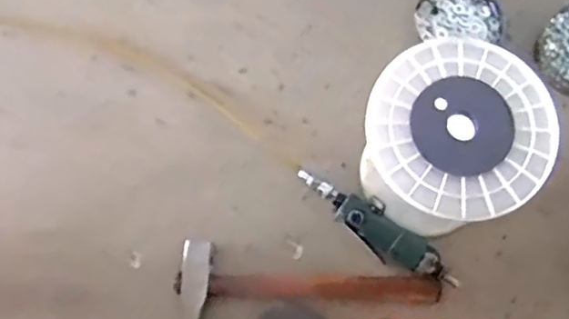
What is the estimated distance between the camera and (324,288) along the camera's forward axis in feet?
2.430

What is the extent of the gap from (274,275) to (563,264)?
14.76 inches

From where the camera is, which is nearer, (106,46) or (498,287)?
(498,287)

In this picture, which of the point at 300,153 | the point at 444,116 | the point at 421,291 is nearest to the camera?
the point at 444,116

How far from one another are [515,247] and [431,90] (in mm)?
287

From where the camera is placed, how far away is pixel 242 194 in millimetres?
795

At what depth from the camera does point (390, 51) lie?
2.763ft

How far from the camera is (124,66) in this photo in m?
0.834

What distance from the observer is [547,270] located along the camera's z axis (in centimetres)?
73.4

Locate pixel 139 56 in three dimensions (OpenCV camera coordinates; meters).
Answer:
(-0.201, -0.145, 0.833)

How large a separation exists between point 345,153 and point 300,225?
11.6 centimetres

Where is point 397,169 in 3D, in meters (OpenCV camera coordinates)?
(0.112, 0.010, 0.570)

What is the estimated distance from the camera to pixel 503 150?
0.569 meters

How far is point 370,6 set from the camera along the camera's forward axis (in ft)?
2.816

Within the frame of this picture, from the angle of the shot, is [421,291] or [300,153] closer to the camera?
[421,291]

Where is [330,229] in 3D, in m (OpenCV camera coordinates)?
(0.061, 0.092, 0.766)

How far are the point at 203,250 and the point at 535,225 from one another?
0.432m

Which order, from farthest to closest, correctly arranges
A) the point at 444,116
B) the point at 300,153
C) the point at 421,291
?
the point at 300,153
the point at 421,291
the point at 444,116

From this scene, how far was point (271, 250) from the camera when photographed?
776 millimetres

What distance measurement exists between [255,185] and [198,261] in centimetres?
12.5

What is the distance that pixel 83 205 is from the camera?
2.637ft

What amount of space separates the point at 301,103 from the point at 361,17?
6.37 inches

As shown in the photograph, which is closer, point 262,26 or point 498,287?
point 498,287
